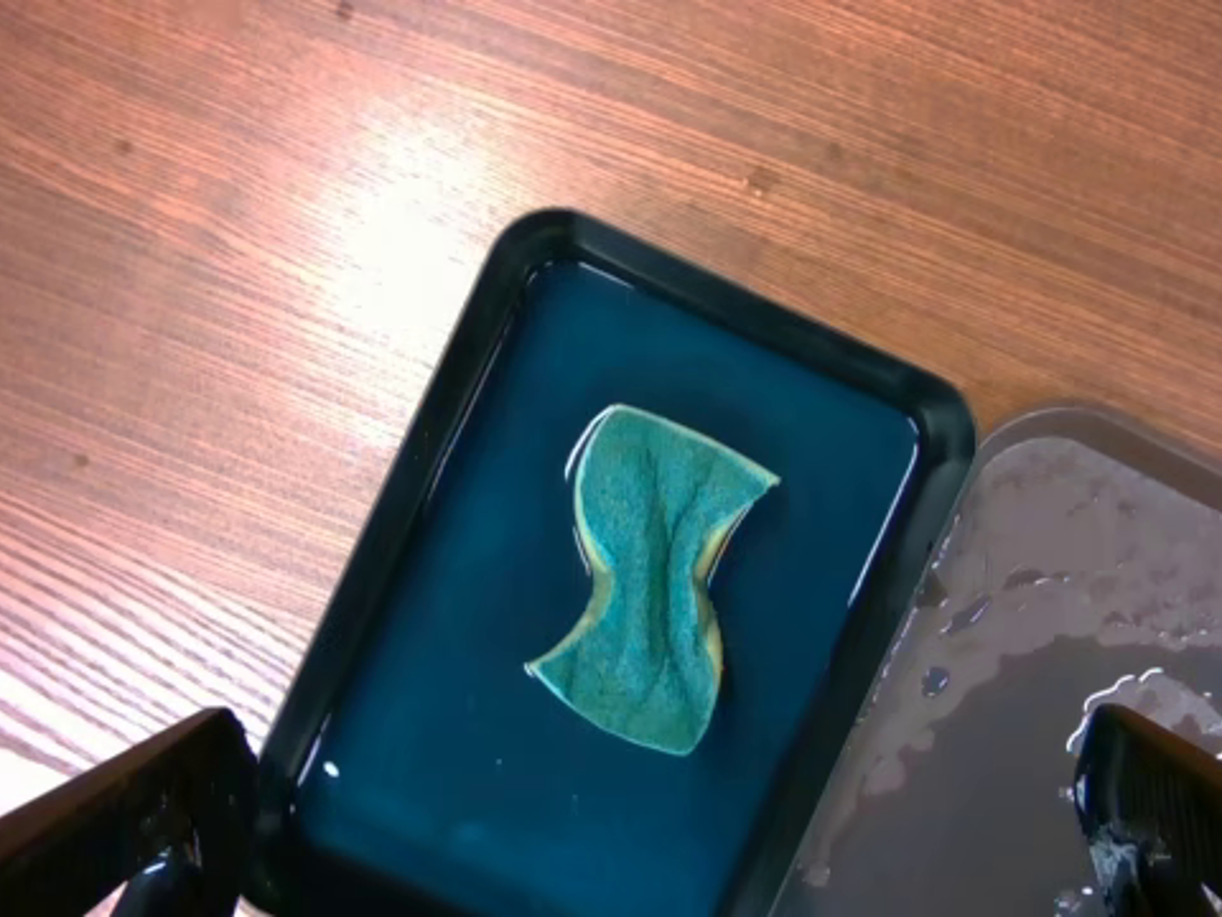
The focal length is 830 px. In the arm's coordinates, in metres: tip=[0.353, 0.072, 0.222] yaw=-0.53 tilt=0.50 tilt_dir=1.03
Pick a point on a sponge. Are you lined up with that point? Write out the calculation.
Sponge: at (653, 582)
Where the gripper would land: (662, 578)
Error right in the image ≈ -0.003 m
Error up in the image ≈ -0.002 m
Image right, in the arm's axes = (cos(yaw), sin(yaw)) = (cos(-0.53), sin(-0.53)) = (0.863, -0.506)
Image up, in the arm's axes = (-sin(yaw), cos(yaw)) = (0.506, 0.863)
Move = error right * image right + error up * image up = -0.003 * (0.863, -0.506) + (-0.002) * (0.506, 0.863) = (-0.004, 0.000) m
New position = tip + move = (0.353, 0.072) + (-0.004, 0.000) = (0.349, 0.072) m
Length of the move = sqrt((-0.004)^2 + 0.000^2) = 0.004 m
Lined up (within 0.02 m)? 0.004 < 0.02, so yes
